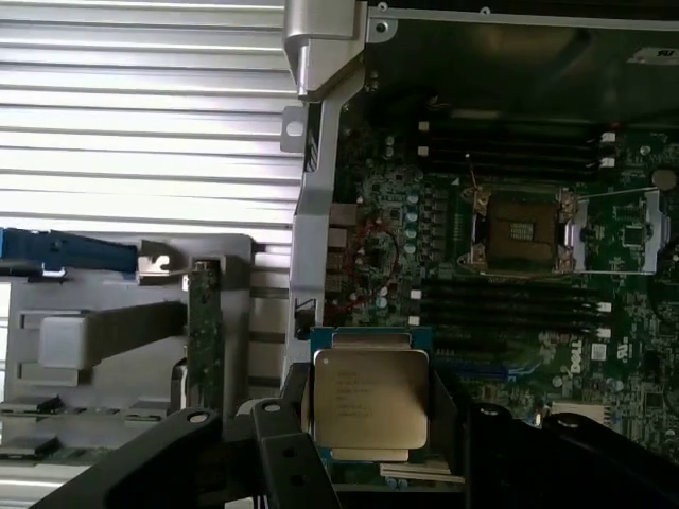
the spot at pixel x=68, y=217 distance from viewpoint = 38.0 cm
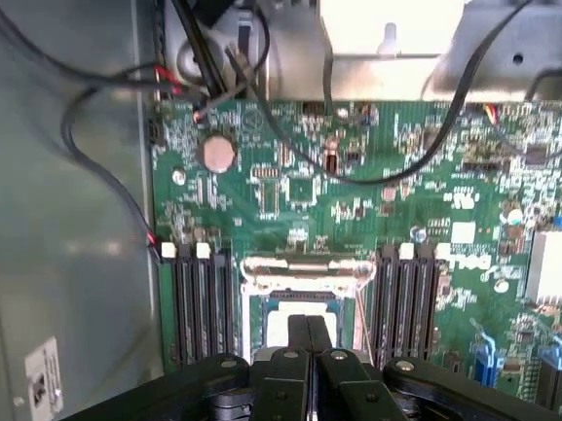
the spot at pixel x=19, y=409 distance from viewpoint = 12.3 cm
